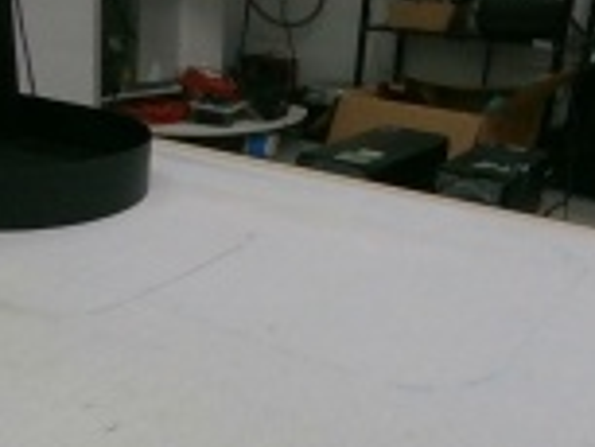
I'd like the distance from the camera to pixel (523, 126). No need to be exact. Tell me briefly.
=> Pixel (523, 126) lies at roughly 2.7 meters from the camera.
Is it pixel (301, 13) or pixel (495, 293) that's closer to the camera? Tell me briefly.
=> Checking pixel (301, 13) against pixel (495, 293), the one with less depth is pixel (495, 293).
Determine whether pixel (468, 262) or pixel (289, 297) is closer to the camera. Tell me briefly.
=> Between pixel (468, 262) and pixel (289, 297), the lens is nearest to pixel (289, 297).
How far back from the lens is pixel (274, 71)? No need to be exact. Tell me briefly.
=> The depth of pixel (274, 71) is 3.3 meters.
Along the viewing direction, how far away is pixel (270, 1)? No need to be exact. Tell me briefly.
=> Along the camera's viewing axis, pixel (270, 1) is 3.4 meters out.
